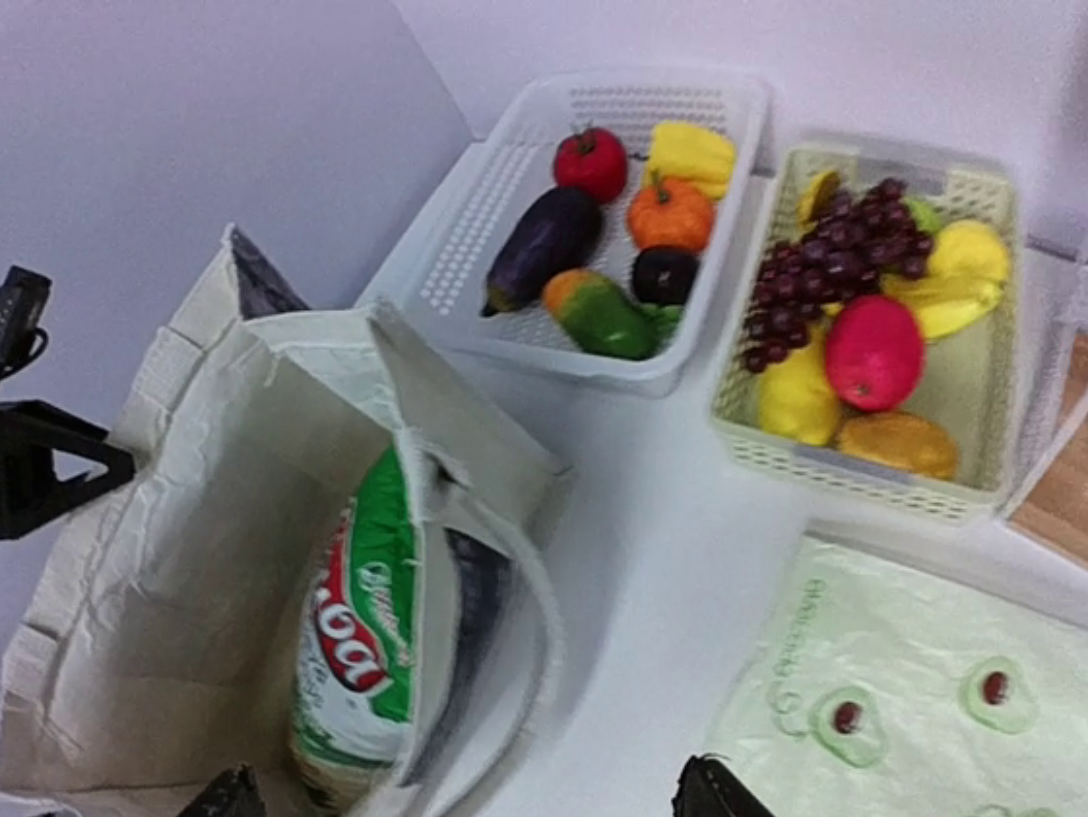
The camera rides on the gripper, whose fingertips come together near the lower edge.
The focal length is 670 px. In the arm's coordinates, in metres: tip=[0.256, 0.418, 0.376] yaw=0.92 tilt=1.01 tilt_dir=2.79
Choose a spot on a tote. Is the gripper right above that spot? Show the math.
Tote: pixel (156, 583)
Spot straight below the gripper: (706, 776)
Error right in the picture ≈ -0.261 m
Error up in the picture ≈ 0.109 m
Picture right, in the arm's axes = (cos(yaw), sin(yaw)) = (cos(0.92), sin(0.92)) = (0.606, 0.796)
Picture up, in the arm's axes = (-sin(yaw), cos(yaw)) = (-0.796, 0.606)
Move = error right * picture right + error up * picture up = -0.261 * (0.606, 0.796) + 0.109 * (-0.796, 0.606) = (-0.245, -0.142) m
Target = tip + move = (0.256, 0.418) + (-0.245, -0.142) = (0.011, 0.276) m
Distance to move = sqrt((-0.245)^2 + (-0.142)^2) = 0.283 m
Lined up (within 0.02 m)? 0.283 >= 0.02, so no
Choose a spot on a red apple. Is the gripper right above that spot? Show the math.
Red apple: pixel (873, 350)
Spot straight below the gripper: (706, 776)
Error right in the picture ≈ 0.161 m
Error up in the picture ≈ 0.239 m
Picture right, in the arm's axes = (cos(yaw), sin(yaw)) = (cos(0.92), sin(0.92)) = (0.606, 0.796)
Picture up, in the arm's axes = (-sin(yaw), cos(yaw)) = (-0.796, 0.606)
Move = error right * picture right + error up * picture up = 0.161 * (0.606, 0.796) + 0.239 * (-0.796, 0.606) = (-0.093, 0.273) m
Target = tip + move = (0.256, 0.418) + (-0.093, 0.273) = (0.163, 0.691) m
Distance to move = sqrt((-0.093)^2 + 0.273^2) = 0.288 m
Lined up (within 0.02 m)? 0.288 >= 0.02, so no
